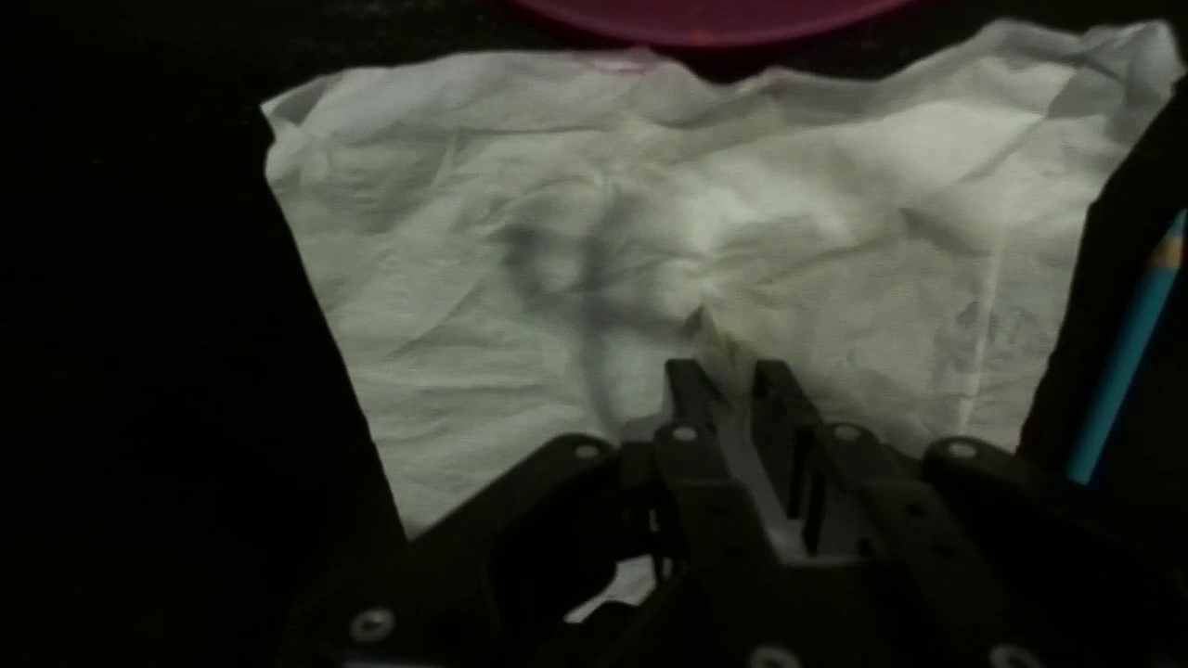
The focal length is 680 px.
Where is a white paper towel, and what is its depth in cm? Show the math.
Position in the image: (554, 207)
Edges: (324, 308), (1090, 201)
Apparent size = sqrt((1090 - 324)**2 + (308 - 201)**2) = 773 px
Actual size ~ 20.5 cm
Distance from the camera = focal length * actual size / apparent size = 680 * 20.5 / 773 = 18.0 cm
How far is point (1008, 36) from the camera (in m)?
0.142
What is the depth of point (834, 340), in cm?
19.4
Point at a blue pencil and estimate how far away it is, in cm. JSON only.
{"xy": [1153, 293], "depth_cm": 18.0}
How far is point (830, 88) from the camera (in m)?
0.148
